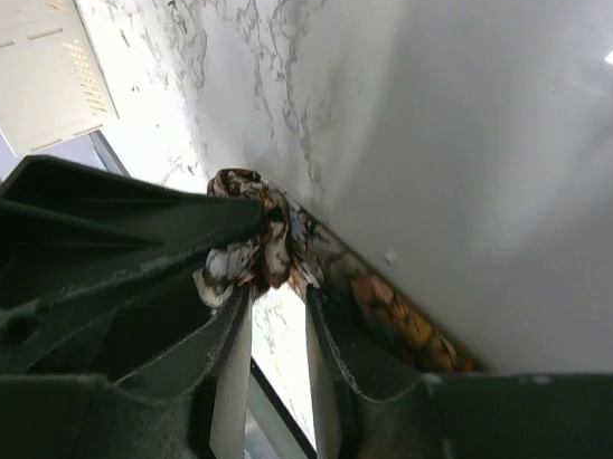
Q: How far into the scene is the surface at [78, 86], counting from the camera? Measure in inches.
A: 13.6
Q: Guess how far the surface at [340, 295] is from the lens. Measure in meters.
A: 0.136
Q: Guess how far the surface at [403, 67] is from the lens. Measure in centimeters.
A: 8.2
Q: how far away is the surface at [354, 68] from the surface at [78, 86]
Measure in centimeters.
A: 33.1
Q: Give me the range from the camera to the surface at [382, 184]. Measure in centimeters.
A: 10.3
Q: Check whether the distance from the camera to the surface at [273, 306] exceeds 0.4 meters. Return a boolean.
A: False
